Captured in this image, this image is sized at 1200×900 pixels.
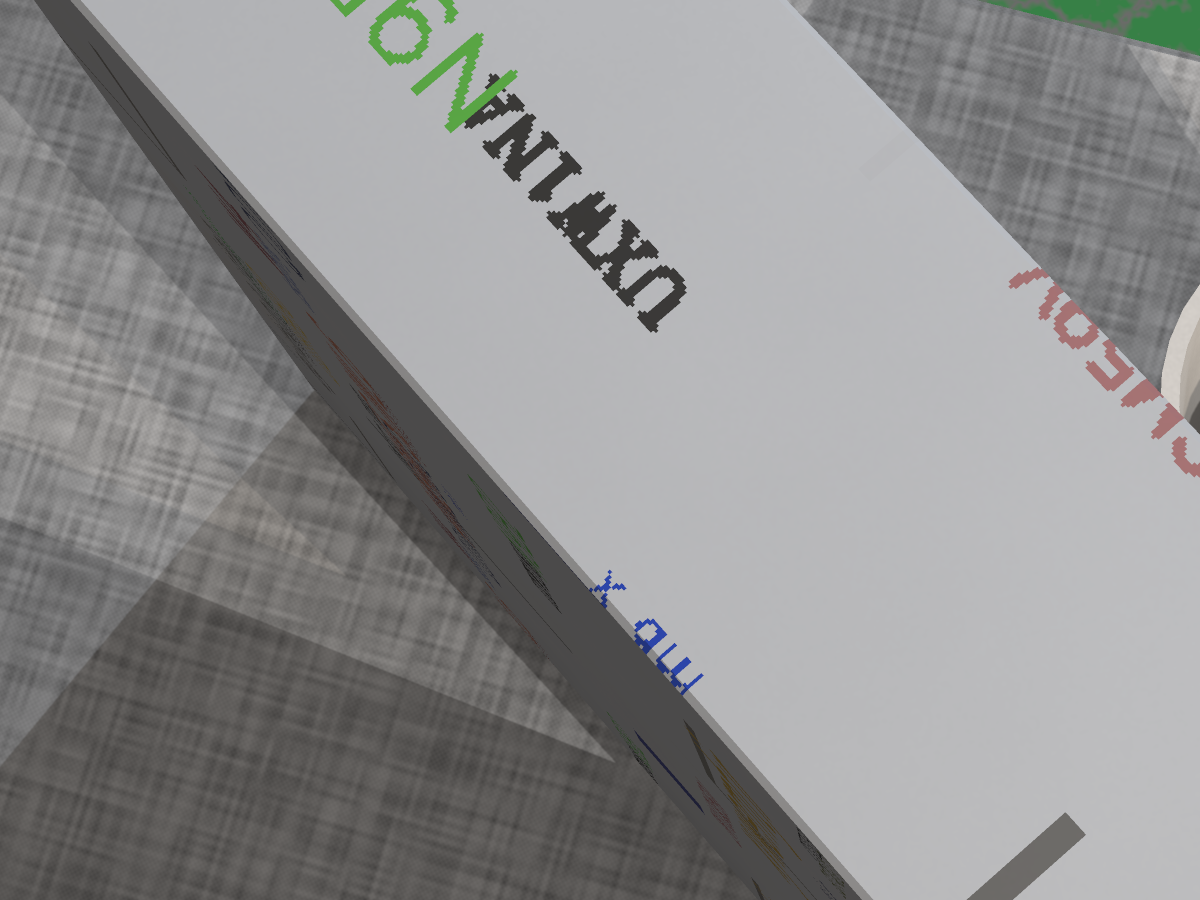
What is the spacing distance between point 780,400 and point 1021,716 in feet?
0.132

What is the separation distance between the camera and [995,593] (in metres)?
0.321

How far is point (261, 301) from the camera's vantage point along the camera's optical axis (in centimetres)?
51.7

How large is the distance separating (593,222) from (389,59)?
0.028 meters

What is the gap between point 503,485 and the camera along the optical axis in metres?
0.328

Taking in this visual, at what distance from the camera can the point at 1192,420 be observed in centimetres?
56.5

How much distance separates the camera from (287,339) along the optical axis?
0.544 meters

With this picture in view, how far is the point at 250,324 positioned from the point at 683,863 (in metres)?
0.135

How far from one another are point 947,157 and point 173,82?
307 millimetres

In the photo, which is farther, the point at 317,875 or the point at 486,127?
the point at 317,875

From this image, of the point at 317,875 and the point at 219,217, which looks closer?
the point at 219,217

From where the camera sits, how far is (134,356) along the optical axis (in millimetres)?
631

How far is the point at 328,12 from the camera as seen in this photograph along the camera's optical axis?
0.341m

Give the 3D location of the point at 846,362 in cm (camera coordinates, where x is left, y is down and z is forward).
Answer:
(-2.5, -0.9, 32.8)

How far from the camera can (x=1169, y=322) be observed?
615 millimetres

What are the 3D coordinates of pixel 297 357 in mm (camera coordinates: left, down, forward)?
(53, -16, 568)

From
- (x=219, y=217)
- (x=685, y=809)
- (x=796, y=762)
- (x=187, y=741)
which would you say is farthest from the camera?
(x=187, y=741)

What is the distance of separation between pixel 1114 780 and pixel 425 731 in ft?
1.004

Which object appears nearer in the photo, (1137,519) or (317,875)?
(1137,519)

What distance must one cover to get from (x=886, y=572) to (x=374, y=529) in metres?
0.305

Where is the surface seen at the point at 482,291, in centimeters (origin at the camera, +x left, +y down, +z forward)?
(1.2, -1.6, 33.3)

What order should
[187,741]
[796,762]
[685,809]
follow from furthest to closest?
[187,741] > [685,809] > [796,762]

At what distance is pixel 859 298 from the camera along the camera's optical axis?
1.080 feet
